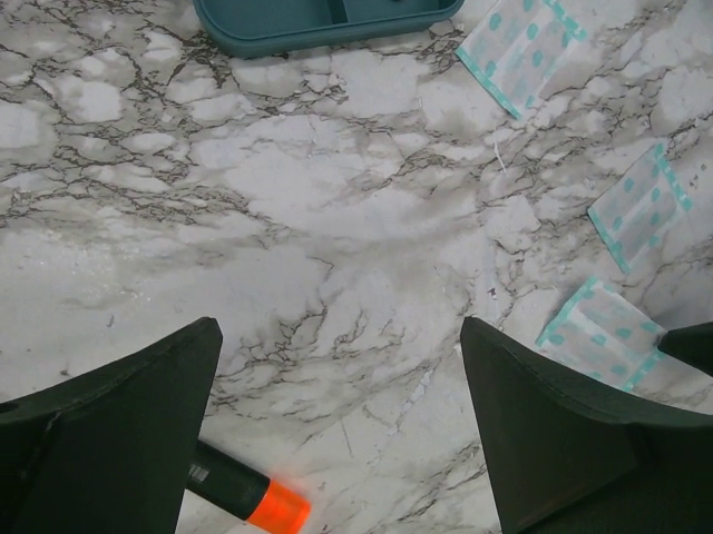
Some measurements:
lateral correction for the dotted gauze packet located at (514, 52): Right
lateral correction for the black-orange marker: Left
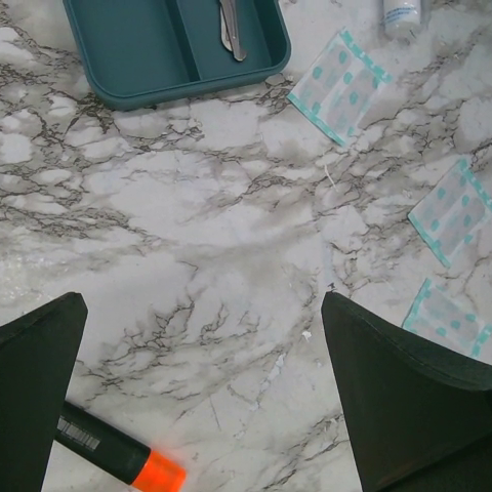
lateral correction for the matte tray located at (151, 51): Left
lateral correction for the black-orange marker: Left
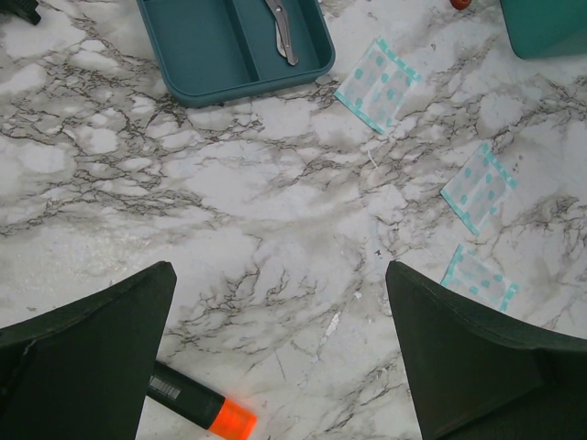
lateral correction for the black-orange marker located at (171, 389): Left
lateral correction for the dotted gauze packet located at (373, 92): Right
